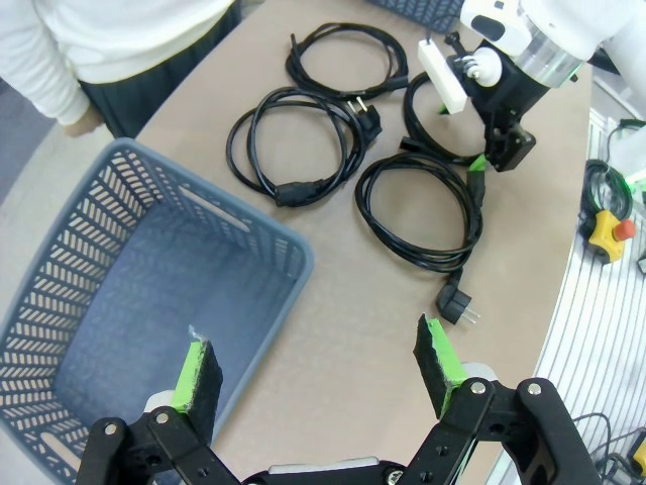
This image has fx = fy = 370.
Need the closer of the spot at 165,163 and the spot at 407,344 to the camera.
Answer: the spot at 165,163
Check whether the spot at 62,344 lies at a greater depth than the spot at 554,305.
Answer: no
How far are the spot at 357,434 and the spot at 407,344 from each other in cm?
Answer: 11.5 centimeters
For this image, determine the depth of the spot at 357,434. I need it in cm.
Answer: 36.2 centimeters
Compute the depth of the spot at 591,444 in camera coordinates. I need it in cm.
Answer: 50.1 centimeters
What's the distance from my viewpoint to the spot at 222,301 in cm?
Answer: 38.6 centimeters
